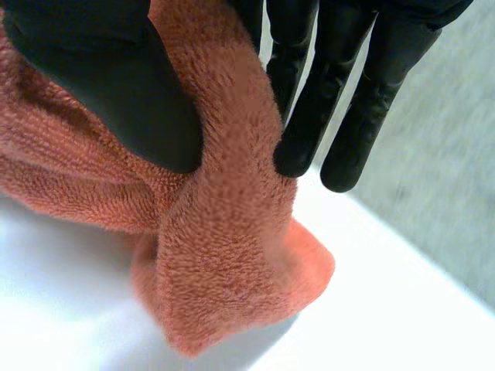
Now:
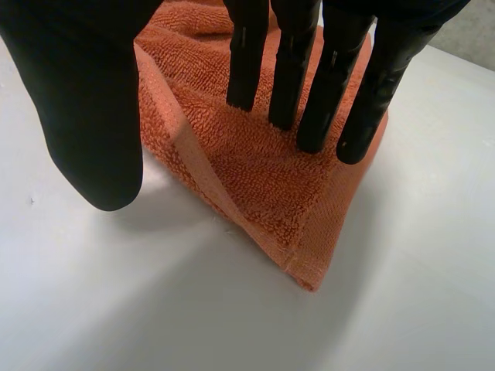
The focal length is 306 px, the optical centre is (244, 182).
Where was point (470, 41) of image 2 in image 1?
[424, 238]
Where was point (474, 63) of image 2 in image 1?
[425, 257]
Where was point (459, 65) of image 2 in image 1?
[414, 264]
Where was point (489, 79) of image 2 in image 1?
[438, 290]
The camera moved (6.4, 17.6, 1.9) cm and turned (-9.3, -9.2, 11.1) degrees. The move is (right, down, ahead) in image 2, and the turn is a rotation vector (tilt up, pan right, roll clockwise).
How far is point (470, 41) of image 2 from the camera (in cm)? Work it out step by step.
Same point in image 1: (424, 238)
Lens distortion: small
Corrected for the turn = (424, 238) rotated by (9.3, 9.2, -11.1) degrees = (499, 147)
Shift in y = 147 - 41 = 106 px
Pixels from centre = 147 - 182 = -35 px
Depth = (focal length * move down - pixels from centre * move ahead) / shift = (306 * 17.6 - (-35) * 1.9) / 106 = (5385.6 - (-66.5)) / 106 = 5452.1 / 106 = 51.4 cm
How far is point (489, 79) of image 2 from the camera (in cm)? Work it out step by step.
Same point in image 1: (438, 290)
Lens distortion: small
Corrected for the turn = (438, 290) rotated by (9.3, 9.2, -11.1) degrees = (521, 200)
Shift in y = 200 - 79 = 121 px
Pixels from centre = 200 - 182 = 18 px
Depth = (focal length * move down - pixels from centre * move ahead) / shift = (306 * 17.6 - 18 * 1.9) / 121 = (5385.6 - 34.2) / 121 = 5351.4 / 121 = 44.2 cm
